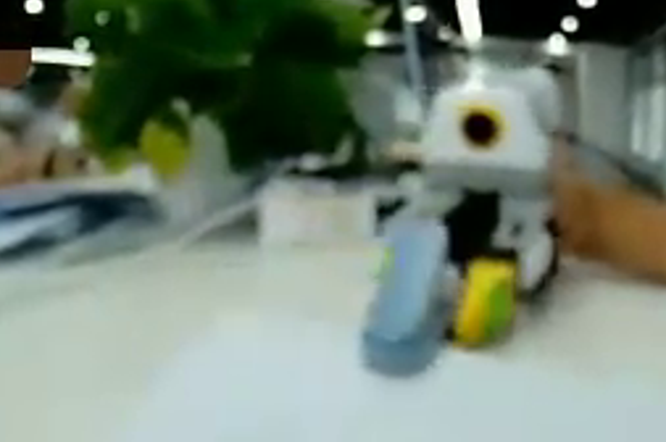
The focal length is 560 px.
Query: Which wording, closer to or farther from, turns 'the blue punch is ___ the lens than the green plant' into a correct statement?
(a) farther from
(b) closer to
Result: b
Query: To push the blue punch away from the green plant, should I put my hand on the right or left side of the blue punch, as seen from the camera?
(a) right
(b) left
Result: b
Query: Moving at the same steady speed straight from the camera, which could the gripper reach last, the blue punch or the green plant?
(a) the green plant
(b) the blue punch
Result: a
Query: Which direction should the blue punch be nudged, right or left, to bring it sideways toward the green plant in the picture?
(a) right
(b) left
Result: b
